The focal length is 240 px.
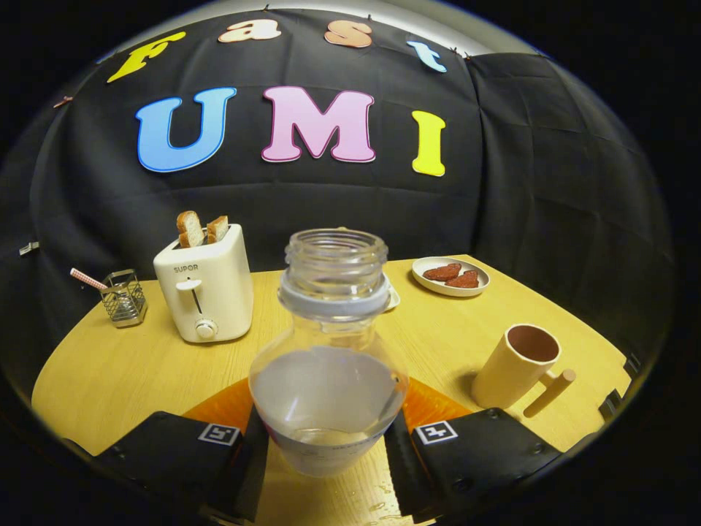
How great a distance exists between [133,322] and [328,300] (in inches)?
18.82

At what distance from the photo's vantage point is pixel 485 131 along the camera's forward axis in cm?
81.4

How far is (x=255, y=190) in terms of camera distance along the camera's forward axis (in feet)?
1.966

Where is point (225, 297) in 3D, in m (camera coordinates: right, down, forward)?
(-0.170, 0.053, 0.291)

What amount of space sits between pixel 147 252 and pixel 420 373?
75.5 cm

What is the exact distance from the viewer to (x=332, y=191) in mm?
687

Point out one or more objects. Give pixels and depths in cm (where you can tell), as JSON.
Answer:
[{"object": "toaster", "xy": [206, 293], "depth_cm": 27.5}, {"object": "beige mug", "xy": [518, 364], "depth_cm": 16.2}, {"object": "clear uncapped glass bottle", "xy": [328, 351]}, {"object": "plate", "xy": [450, 277], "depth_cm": 55.0}, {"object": "wooden table", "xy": [112, 364]}]

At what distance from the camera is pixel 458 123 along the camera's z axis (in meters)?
0.770

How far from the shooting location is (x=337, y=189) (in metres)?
0.691

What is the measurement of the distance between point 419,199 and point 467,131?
1.587 feet

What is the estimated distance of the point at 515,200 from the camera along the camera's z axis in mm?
856

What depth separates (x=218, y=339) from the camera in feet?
1.006

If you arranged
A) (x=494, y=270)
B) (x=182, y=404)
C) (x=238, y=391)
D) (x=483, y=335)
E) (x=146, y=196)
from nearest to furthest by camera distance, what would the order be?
(x=238, y=391) → (x=182, y=404) → (x=483, y=335) → (x=146, y=196) → (x=494, y=270)

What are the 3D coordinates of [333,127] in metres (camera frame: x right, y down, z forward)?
(-0.041, -0.471, 0.613)

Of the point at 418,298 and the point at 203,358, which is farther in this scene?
the point at 418,298

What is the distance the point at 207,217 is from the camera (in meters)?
0.569

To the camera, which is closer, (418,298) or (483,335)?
(483,335)

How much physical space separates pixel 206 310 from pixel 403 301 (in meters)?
0.361
